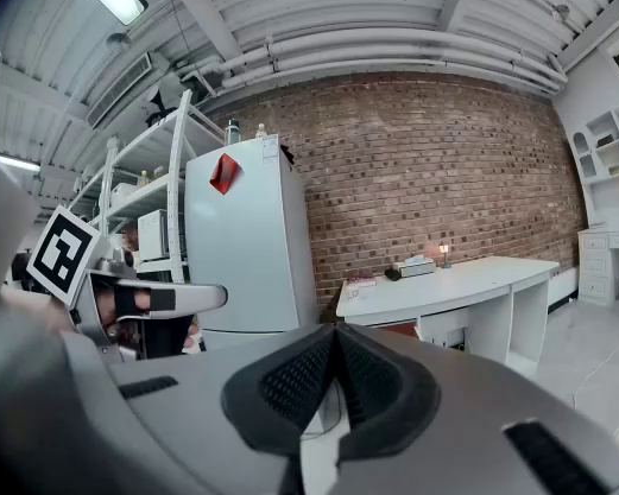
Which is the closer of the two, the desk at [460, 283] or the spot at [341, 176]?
desk at [460, 283]

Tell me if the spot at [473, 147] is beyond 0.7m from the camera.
Yes.

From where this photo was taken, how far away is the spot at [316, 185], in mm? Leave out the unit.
1285

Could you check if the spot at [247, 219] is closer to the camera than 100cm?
Yes.

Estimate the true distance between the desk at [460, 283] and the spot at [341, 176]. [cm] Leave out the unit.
102.7

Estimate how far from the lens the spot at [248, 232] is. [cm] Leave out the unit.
72.9

